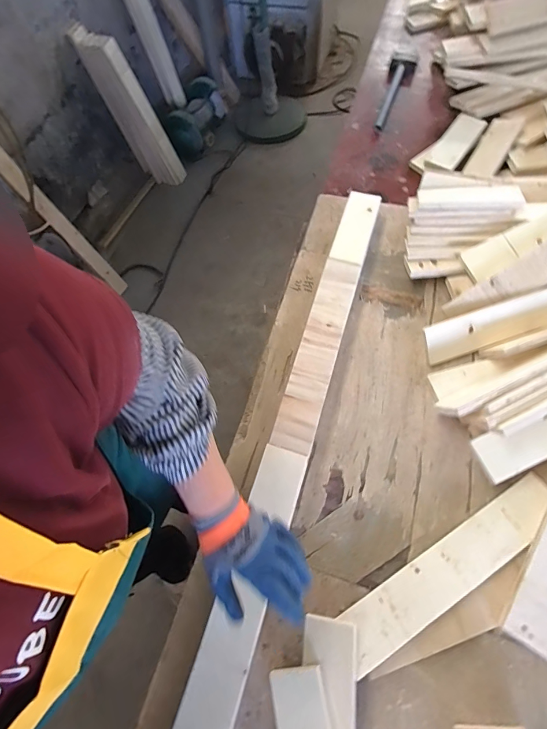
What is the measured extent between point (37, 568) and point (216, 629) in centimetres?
40.1

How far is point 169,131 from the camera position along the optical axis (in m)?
1.874

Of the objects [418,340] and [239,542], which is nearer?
[239,542]

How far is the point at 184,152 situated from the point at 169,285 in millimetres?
824

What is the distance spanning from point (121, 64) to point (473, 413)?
1893mm

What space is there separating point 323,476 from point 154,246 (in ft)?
5.114

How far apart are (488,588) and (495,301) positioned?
1.582 feet

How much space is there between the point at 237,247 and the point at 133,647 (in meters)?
1.644

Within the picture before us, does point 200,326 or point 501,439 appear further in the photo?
point 200,326

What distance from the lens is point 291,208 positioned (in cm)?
180.7

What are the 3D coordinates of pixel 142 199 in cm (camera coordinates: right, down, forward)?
(-68.7, -86.6, 191.4)

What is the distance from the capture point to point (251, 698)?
0.513m

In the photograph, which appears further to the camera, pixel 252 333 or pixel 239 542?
pixel 252 333

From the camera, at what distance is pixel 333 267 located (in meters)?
0.743

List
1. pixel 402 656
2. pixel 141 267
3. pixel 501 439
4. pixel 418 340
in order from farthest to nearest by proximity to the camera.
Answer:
1. pixel 141 267
2. pixel 418 340
3. pixel 501 439
4. pixel 402 656

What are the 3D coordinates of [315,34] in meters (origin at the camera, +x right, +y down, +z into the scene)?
(0.229, -1.802, 1.989)

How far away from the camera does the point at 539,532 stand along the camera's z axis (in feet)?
1.786

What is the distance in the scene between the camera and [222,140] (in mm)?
1987

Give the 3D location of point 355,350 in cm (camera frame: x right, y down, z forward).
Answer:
(16.4, -2.7, 72.4)

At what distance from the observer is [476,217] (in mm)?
754

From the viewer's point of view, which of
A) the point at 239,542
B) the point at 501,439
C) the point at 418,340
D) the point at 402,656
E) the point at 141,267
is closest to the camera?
the point at 239,542

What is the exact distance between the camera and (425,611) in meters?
0.517

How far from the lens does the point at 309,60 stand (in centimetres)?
207.3
